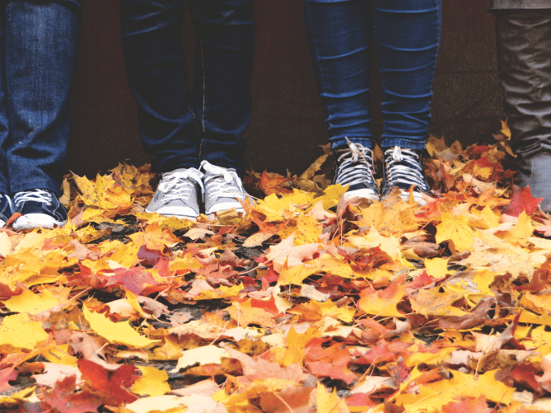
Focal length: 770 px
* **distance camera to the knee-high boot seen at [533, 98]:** 1.62 metres.
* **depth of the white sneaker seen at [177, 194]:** 1.59 metres.
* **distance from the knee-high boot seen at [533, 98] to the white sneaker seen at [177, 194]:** 0.78 metres.
